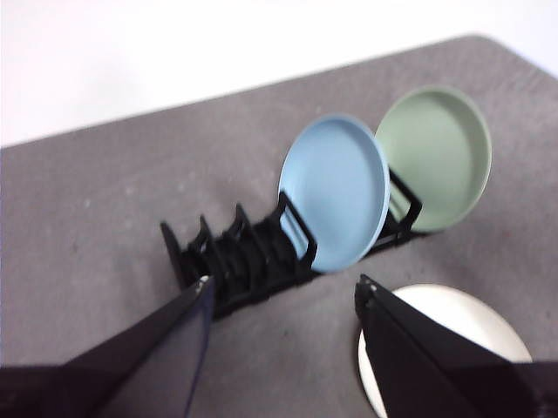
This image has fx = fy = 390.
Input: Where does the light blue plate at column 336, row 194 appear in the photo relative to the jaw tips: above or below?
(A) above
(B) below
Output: A
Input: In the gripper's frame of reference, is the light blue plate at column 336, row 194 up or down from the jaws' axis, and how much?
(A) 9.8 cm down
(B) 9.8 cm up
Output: A
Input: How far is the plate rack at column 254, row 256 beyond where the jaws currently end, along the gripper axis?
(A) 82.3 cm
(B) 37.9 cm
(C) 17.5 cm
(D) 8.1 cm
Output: B
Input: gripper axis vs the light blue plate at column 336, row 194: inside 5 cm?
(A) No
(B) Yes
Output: A
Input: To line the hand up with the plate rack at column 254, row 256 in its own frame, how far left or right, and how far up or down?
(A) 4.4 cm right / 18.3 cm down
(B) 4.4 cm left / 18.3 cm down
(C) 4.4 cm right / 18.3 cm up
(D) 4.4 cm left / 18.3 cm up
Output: B
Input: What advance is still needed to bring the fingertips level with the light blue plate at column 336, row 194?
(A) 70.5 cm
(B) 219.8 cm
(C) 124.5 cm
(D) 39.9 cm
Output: D
